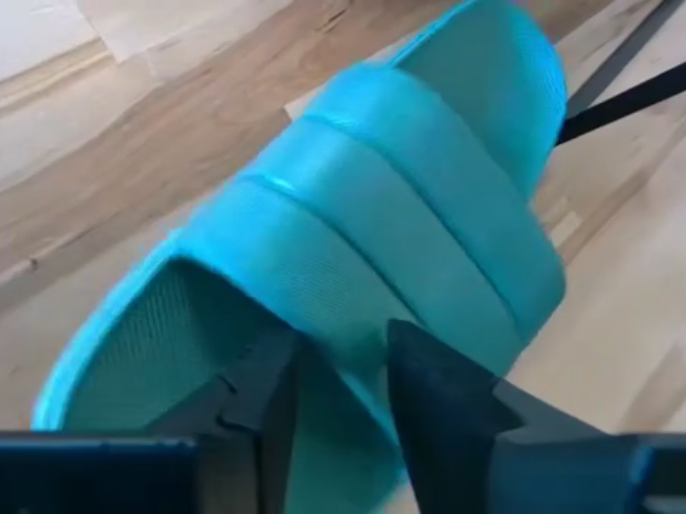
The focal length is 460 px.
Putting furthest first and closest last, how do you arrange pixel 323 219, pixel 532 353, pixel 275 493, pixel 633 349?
pixel 633 349, pixel 532 353, pixel 323 219, pixel 275 493

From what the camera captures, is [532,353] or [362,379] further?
[532,353]

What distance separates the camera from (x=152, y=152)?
169 millimetres

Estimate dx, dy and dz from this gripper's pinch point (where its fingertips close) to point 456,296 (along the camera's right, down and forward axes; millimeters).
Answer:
(25, -11, 4)

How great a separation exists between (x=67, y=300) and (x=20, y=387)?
0.031 metres

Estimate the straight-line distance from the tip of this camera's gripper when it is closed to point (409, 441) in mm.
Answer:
29

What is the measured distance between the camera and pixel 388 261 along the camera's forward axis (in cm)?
10.4

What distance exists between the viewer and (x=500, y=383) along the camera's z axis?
7.4 cm

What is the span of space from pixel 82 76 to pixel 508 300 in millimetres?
162

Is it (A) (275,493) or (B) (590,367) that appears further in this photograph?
(B) (590,367)

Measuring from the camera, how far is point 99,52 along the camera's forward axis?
0.164 m

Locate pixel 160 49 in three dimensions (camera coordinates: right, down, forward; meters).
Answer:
(-0.071, -0.080, 0.174)

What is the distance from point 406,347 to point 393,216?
0.032 metres

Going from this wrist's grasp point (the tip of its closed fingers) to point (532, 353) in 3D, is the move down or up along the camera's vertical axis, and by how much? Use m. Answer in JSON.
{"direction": "down", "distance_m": 0.028}

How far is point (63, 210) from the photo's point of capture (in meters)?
0.154

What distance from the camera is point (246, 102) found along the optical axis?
0.187 metres

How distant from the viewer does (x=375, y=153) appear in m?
0.106

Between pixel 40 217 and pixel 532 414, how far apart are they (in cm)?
15.9

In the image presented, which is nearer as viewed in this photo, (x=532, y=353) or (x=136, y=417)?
(x=136, y=417)

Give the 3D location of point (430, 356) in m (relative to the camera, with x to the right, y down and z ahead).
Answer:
(0.016, 0.018, 0.084)

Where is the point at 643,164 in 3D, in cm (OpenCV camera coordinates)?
(18.0, -5.5, 29.1)

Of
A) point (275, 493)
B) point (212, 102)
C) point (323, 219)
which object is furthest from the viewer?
point (212, 102)

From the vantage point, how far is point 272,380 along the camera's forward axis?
7.1cm

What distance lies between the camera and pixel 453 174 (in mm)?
114

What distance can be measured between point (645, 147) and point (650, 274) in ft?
0.255

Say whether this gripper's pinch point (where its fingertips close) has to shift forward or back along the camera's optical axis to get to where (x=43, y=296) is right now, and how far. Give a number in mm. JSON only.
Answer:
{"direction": "forward", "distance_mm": 39}
